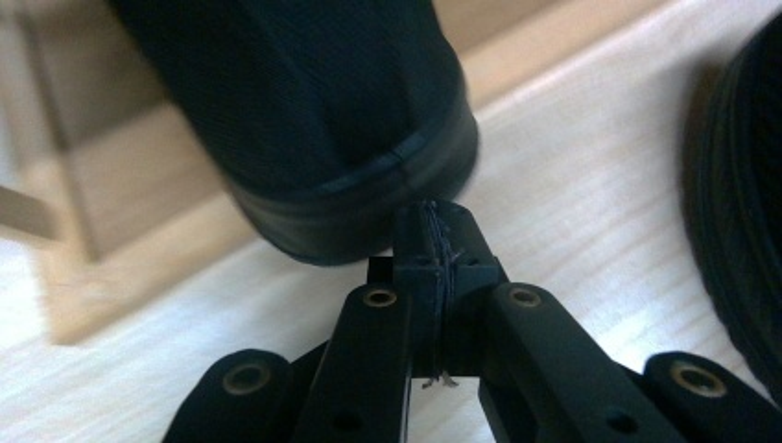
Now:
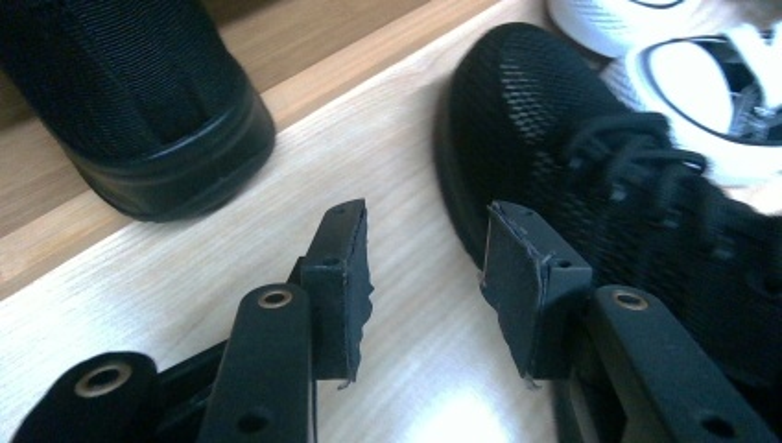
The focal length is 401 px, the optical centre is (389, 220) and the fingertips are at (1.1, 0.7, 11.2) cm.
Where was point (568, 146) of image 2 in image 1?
out of view
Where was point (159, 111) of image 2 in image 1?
[350, 121]
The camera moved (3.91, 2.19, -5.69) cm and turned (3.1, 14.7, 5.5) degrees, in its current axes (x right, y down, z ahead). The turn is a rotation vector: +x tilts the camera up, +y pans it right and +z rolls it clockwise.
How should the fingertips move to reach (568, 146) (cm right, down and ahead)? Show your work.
Same point in image 1: out of view, so can't triangulate
Estimated depth ~ 14.4 cm
Right of the camera = (x - centre x) * depth / focal length = (568 - 389) * 14.4 / 401 = 6.4 cm
Down from the camera = (y - centre y) * depth / focal length = (146 - 220) * 14.4 / 401 = -2.7 cm
From the fingertips = (right, down, depth) - fingertips = (6.4, -2.7, 14.4) - (1.1, 0.7, 11.2) = (5.3, -3.4, 3.2) cm
Would closing now pinch that exact spot? no
